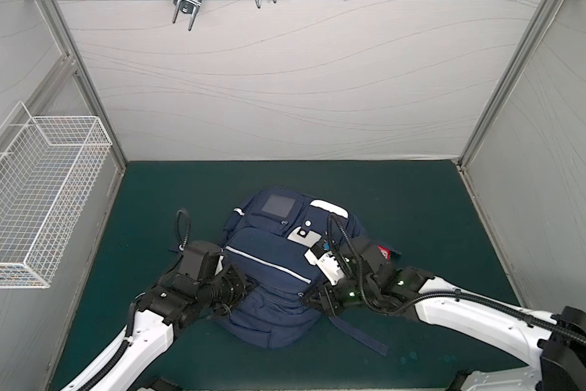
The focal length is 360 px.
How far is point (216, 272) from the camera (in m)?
0.676
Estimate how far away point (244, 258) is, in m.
0.879
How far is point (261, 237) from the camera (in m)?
0.943
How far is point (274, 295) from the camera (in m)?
0.803
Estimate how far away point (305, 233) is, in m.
0.958
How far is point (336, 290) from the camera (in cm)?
72.1
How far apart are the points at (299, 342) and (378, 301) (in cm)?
29.5
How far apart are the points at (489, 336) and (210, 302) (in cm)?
45.3
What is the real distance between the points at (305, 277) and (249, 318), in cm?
15.6
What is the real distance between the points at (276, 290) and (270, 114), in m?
0.562
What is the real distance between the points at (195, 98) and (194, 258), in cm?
61.4
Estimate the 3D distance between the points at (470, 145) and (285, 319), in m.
0.873
